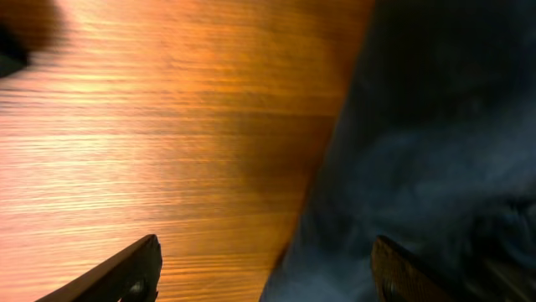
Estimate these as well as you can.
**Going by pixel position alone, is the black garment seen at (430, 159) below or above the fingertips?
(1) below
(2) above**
2

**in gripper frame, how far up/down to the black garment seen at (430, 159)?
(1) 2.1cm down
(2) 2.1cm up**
1

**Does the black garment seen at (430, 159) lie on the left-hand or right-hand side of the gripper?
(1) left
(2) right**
2

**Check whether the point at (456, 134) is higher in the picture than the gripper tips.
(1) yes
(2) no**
1

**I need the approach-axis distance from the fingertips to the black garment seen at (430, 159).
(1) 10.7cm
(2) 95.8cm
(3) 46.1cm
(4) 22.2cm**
1

